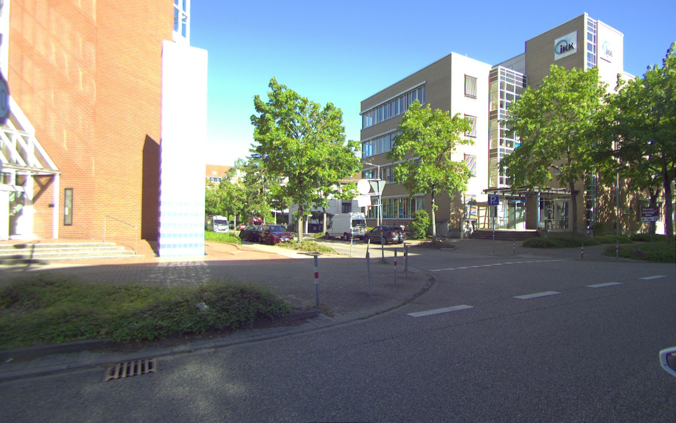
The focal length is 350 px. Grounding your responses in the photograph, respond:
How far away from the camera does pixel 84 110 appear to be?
52.1ft

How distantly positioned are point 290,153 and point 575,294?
1450 cm

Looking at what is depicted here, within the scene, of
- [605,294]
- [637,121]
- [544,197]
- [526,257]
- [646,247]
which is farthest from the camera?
[544,197]

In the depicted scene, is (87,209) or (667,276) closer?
(667,276)

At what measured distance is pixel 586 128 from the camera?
59.4ft

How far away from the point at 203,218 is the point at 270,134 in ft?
21.1

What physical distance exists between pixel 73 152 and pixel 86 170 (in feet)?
3.57

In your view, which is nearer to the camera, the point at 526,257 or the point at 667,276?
the point at 667,276

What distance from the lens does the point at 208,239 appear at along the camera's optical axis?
773 inches

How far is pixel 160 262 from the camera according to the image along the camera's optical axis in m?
11.0

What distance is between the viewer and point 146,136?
18731mm

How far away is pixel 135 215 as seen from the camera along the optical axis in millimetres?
18092

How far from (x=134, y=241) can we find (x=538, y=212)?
35448 millimetres

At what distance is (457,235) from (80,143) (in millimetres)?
25607

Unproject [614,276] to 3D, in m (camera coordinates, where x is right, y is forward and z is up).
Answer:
(7.85, 9.92, -1.73)

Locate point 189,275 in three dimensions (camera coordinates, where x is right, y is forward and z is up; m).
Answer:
(-3.86, 8.86, -1.50)

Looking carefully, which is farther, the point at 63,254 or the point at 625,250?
the point at 625,250

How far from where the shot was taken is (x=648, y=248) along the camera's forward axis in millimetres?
16507

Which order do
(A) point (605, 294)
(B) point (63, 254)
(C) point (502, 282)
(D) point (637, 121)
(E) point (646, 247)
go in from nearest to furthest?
(A) point (605, 294), (C) point (502, 282), (B) point (63, 254), (E) point (646, 247), (D) point (637, 121)

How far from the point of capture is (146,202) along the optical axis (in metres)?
18.8

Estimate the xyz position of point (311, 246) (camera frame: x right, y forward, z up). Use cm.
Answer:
(-158, 1898, -170)

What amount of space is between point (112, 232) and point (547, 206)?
3867cm

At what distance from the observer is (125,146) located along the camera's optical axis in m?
17.5
